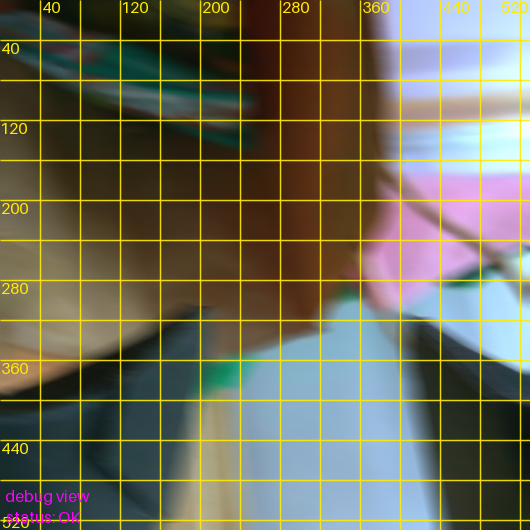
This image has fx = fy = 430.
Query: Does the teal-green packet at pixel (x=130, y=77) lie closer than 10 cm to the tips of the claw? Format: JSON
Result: {"result": false}
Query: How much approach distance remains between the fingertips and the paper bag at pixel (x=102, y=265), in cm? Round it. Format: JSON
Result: {"result_cm": 9}
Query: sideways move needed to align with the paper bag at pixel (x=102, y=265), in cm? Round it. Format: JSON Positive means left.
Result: {"left_cm": 13}
